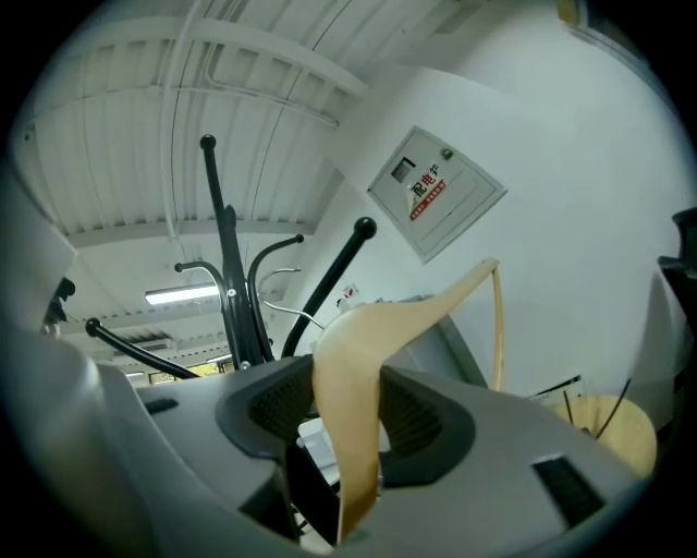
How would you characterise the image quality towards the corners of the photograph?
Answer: The corners are dark and the surrounding view is visibly distorted, as is typical of a fisheye lens.
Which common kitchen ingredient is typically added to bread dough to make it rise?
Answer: Yeast
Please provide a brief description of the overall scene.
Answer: The photograph shows a tilted, wide-angle view of an indoor space with white walls and a ribbed white ceiling. A grey surface with black grippers holding a pale tan, curved item occupies the foreground. Behind it are a black stand with several arms and a grey wall panel bearing printed labels.
distance from camera to the rack at x=230, y=284? Roughly is fine.
Answer: 0.20 m
Measure the rack at x=230, y=284 to point x=482, y=360, straight line. Roughly is fine.
Answer: 0.92 m
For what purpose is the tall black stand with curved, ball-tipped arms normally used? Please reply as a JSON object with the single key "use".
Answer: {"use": "hanging coats, hats and bags"}
How much distance lies between point x=318, y=126 and point x=314, y=205, point to point? Roughly is fine.
Answer: 0.87 m
Point x=347, y=149 and point x=260, y=220: distance? Roughly is fine.
Answer: 1.19 m
